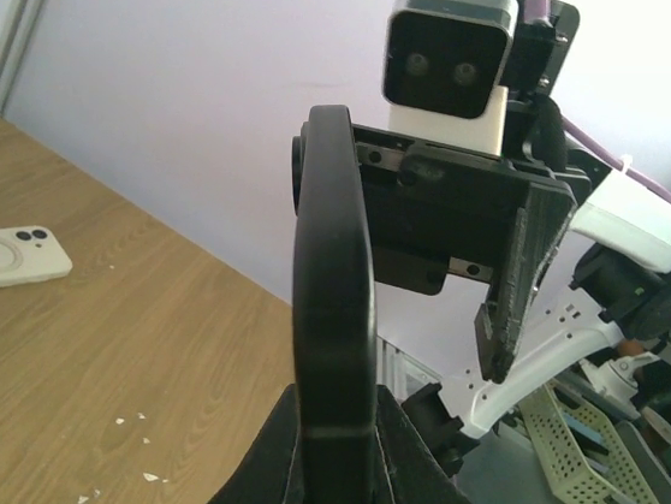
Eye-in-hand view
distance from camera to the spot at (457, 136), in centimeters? 20.2 centimeters
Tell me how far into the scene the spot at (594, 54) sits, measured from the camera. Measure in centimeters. 64.7 centimeters
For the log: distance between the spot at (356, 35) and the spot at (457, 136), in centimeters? 54.1 centimeters
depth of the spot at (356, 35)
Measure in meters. 0.674 meters
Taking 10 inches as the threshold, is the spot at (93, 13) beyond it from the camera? yep
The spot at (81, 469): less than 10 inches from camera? nope
